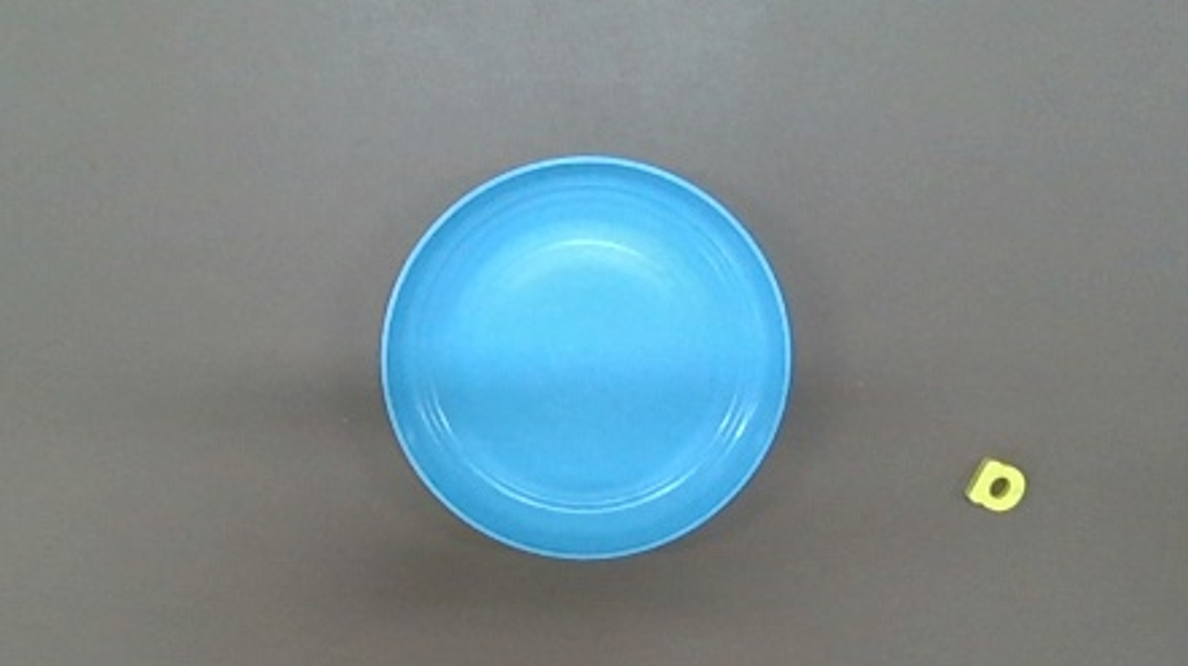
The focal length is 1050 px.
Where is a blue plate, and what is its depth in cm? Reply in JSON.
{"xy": [584, 323], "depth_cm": 51.6}
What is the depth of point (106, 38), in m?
0.49
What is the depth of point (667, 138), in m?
0.50
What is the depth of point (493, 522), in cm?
52.5
